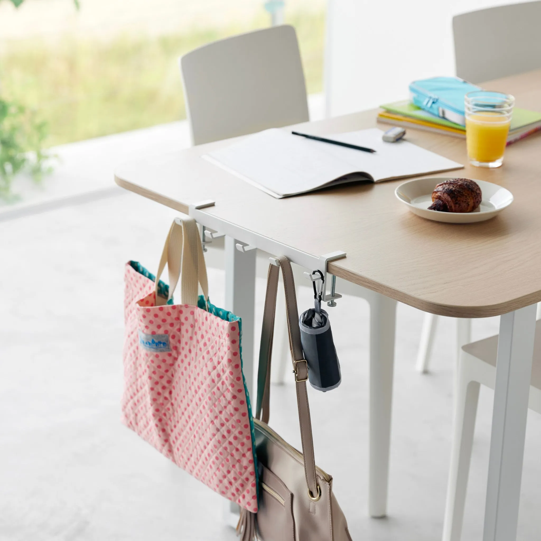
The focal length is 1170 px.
i need the depth for the white plate
(1) 0.77 meters
(2) 0.37 meters
(3) 1.61 meters
Answer: 3
What's the camera depth reading for the glass of orange juice located at (487, 126)?
(1) 1.69 meters
(2) 0.82 meters
Answer: 1
What's the camera depth reading for the pink polka dot tote bag?
(1) 1.62 meters
(2) 0.63 meters
(3) 1.01 meters
(4) 2.58 meters
Answer: 1
